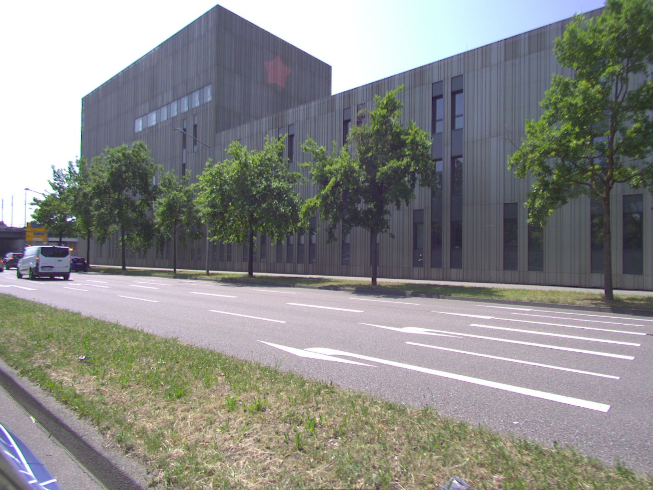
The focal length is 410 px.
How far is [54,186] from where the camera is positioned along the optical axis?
46.1 m

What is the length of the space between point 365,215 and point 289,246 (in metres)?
15.5

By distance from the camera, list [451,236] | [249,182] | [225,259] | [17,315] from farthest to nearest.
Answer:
1. [225,259]
2. [249,182]
3. [451,236]
4. [17,315]

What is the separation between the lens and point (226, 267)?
132ft

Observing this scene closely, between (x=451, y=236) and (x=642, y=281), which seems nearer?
(x=642, y=281)

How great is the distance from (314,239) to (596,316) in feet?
76.1

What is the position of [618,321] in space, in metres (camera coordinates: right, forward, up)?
(7.61, 10.38, -1.93)

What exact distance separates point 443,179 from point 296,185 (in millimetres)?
9669

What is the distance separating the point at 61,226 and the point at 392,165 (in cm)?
4713

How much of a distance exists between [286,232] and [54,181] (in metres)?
31.6

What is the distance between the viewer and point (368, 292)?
18.5 m

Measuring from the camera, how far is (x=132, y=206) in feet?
130

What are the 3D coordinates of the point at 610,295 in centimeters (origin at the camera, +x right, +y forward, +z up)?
(1135, 1593, -197)

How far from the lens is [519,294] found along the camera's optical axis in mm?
16802

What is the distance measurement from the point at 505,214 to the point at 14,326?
71.9 feet

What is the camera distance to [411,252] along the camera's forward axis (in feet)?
86.8

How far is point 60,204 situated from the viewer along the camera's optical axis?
46340mm

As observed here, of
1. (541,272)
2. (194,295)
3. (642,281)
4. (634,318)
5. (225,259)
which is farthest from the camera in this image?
(225,259)

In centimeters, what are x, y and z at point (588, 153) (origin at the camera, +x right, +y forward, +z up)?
(886, 1349, 299)

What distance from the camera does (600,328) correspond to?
29.2ft

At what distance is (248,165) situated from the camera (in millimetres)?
25981

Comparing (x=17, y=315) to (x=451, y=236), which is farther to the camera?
(x=451, y=236)

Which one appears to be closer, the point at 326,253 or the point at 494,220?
the point at 494,220
